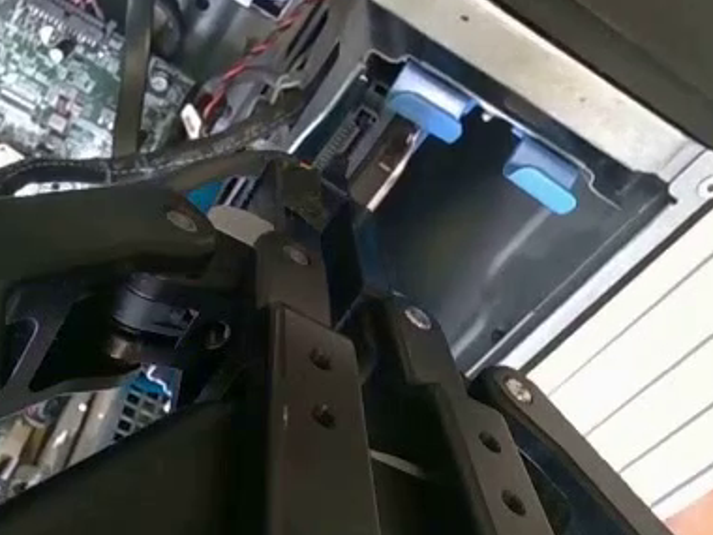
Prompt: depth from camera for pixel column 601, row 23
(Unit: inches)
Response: around 5.2 inches

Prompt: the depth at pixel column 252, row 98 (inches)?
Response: around 8.7 inches

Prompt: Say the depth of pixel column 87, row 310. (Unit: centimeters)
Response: around 9.9 centimeters

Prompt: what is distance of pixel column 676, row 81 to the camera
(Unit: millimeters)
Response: around 137 millimeters

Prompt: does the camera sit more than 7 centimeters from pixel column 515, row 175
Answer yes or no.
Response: yes

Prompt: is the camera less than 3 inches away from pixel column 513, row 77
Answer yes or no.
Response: no

